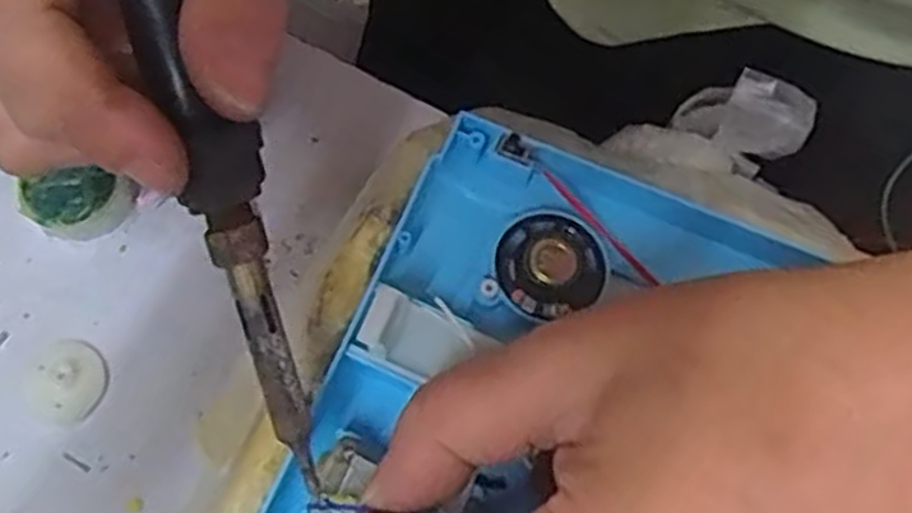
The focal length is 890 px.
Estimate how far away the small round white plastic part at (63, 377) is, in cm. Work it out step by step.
Edge pixels: (68, 339), (68, 426)
Actual span ≈ 2.6 cm
Apparent span = 426 - 339 = 87 px
Distance from the camera = focal length × actual span / apparent span = 890 × 2.6 / 87 = 26.6 cm
